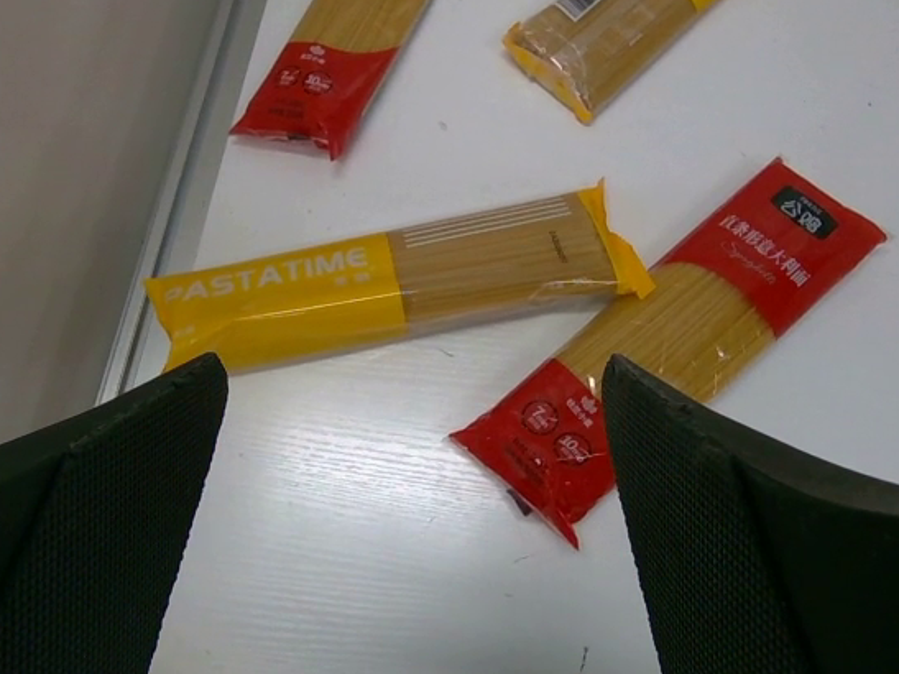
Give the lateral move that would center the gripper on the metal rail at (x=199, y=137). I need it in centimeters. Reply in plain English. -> Lining my fingers up with the metal rail at (x=199, y=137) takes a sideways move of 18.3 cm left.
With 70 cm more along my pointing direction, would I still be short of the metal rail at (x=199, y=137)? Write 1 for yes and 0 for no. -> 0
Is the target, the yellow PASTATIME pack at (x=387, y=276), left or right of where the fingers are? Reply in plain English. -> In this image, the yellow PASTATIME pack at (x=387, y=276) sits on the gripper's left.
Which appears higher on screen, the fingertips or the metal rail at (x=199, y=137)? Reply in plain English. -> In the frame, the metal rail at (x=199, y=137) appears higher than the fingertips.
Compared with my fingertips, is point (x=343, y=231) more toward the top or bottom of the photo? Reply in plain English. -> Point (x=343, y=231) is nearer the top of the photo than the fingertips.
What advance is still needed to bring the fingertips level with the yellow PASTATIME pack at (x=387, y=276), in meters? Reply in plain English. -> Moving straight along its axis, the tool tip reaches the level of the yellow PASTATIME pack at (x=387, y=276) after 0.181 m.
